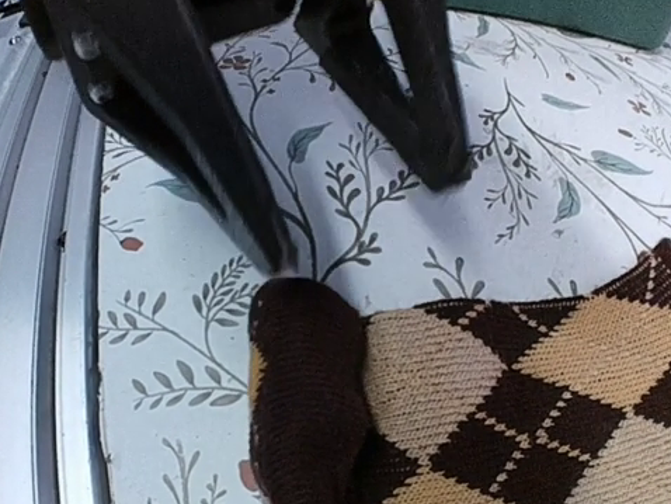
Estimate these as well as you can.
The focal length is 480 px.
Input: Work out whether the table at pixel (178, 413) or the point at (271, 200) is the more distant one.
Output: The table at pixel (178, 413).
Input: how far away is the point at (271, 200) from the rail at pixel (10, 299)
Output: 109 millimeters.
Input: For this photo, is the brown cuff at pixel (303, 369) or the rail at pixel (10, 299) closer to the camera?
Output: The brown cuff.
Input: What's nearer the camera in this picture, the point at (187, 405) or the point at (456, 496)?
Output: The point at (456, 496).
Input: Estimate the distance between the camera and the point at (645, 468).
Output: 94 millimeters.
